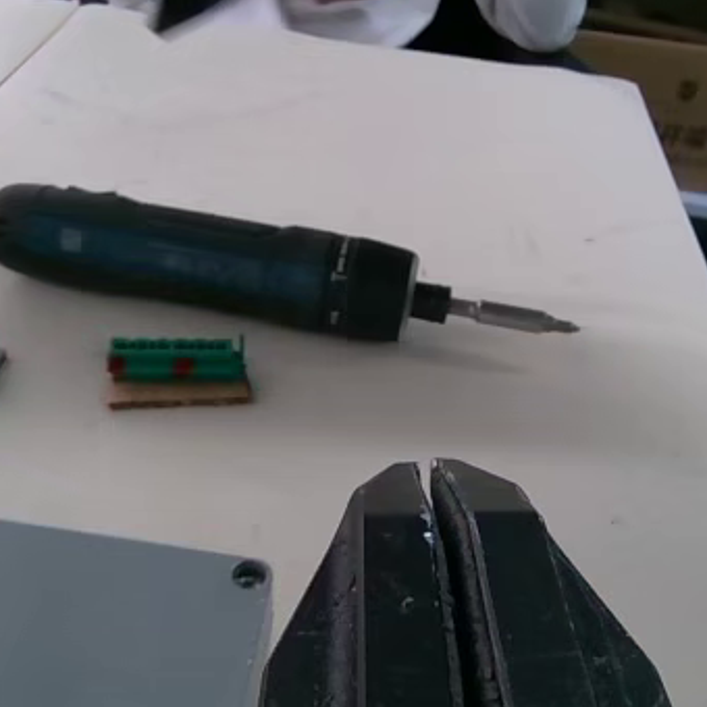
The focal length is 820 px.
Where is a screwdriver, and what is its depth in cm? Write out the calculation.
Pixel: (312, 279)
Opposite edges: (273, 321), (289, 227)
Size in the image = sqrt((289 - 273)**2 + (321 - 227)**2) = 95 px
Real size ~ 3.7 cm
Distance = focal length * real size / size in the image = 820 * 3.7 / 95 = 31.9 cm
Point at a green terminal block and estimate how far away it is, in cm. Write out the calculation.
Pixel: (136, 360)
Opposite edges: (109, 359), (244, 359)
Size in the image = 244 - 109 = 135 px
Real size ~ 4.7 cm
Distance = focal length * real size / size in the image = 820 * 4.7 / 135 = 28.5 cm
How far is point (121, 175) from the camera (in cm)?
41.2
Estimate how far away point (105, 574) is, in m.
0.176
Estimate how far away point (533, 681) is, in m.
0.061
